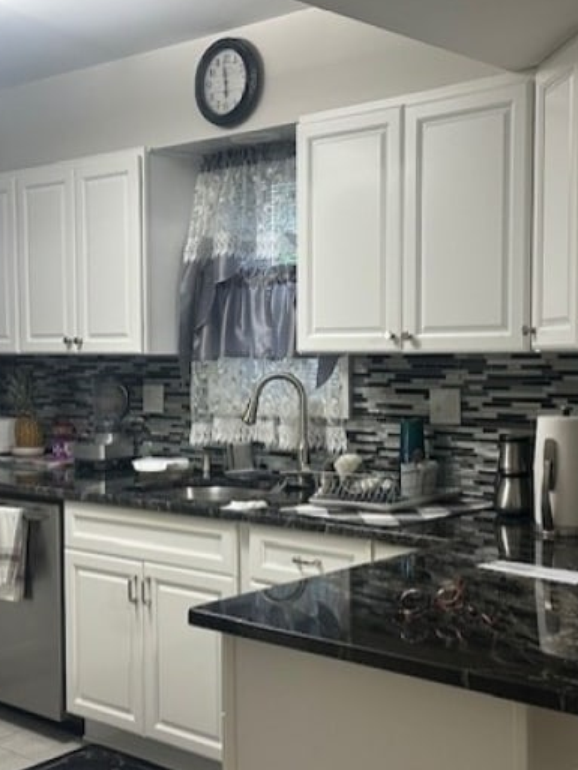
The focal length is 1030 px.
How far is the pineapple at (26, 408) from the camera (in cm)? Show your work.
Edges: (17, 367), (30, 449)
Physical span ≈ 37.8 cm
Apparent span = sqrt((30 - 17)^2 + (449 - 367)^2) = 83 px
Distance from the camera = focal length * physical span / apparent span = 1030 * 37.8 / 83 = 469.1 cm
